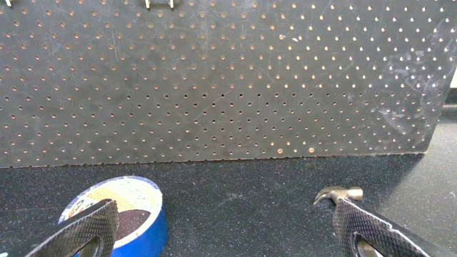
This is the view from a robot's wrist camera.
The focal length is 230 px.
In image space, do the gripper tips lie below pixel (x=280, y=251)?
No.
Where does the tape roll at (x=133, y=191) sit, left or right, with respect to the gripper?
Left, judging by the image.
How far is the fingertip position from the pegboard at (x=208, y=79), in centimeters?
The gap is 25.5 centimeters.
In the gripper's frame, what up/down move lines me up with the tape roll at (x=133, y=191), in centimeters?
Move 11.4 centimeters down.
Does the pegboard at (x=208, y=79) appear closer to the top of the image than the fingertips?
Yes.
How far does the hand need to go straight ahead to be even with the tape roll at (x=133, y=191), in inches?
Approx. 5.0 inches.
